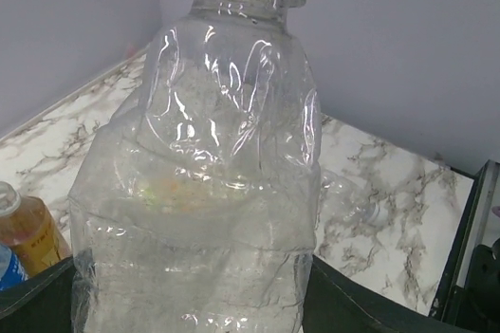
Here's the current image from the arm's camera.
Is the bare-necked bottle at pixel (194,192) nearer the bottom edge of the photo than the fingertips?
No.
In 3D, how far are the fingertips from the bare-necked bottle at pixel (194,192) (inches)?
~1.1 inches.
